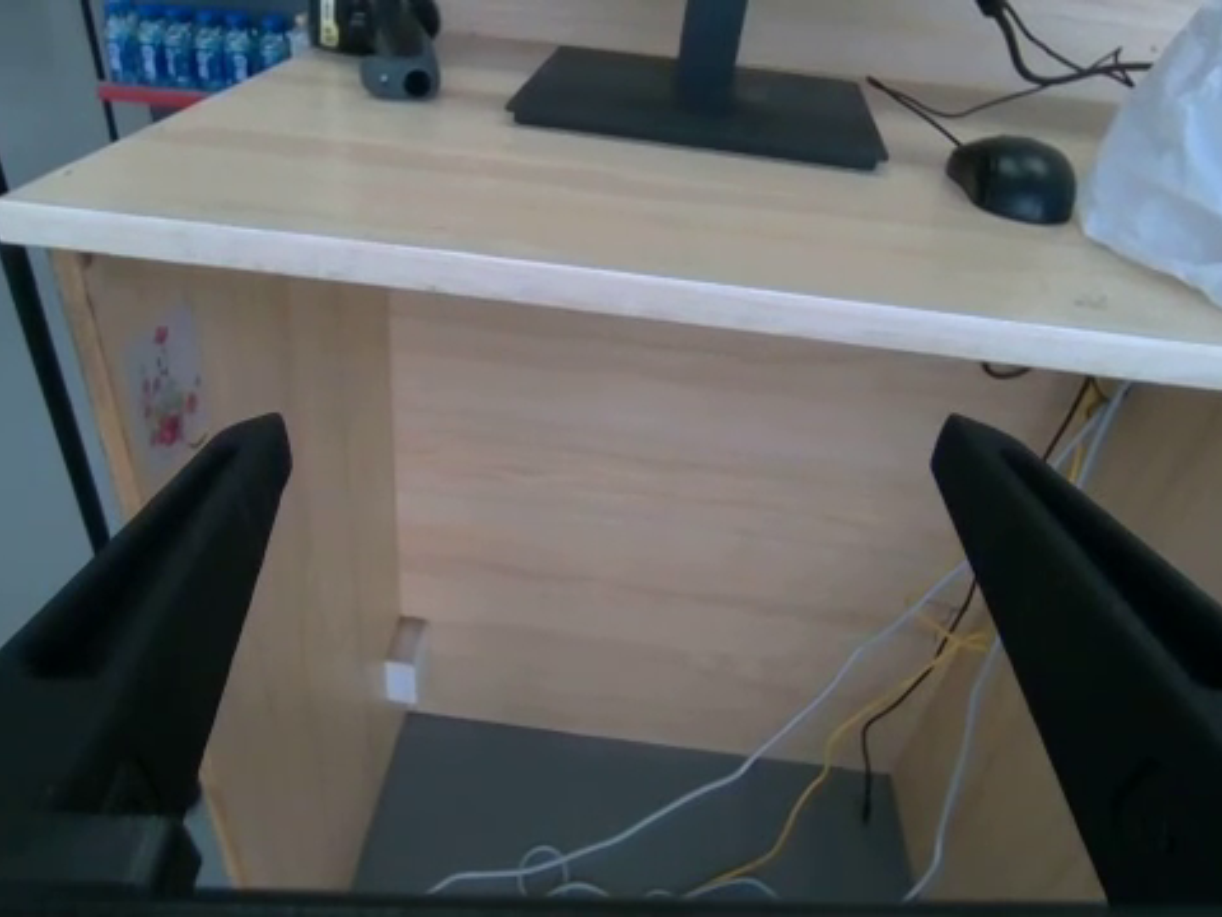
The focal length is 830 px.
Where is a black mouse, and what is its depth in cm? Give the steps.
Location: (1011, 169)
Edge pixels: (947, 164), (1075, 190)
Apparent span = √((1075 - 947)² + (190 - 164)²) = 131 px
Actual span ≈ 6.9 cm
Distance from the camera = focal length × actual span / apparent span = 830 × 6.9 / 131 = 43.7 cm
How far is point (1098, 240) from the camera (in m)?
0.410
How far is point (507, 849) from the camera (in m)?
1.114
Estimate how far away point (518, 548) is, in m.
1.040
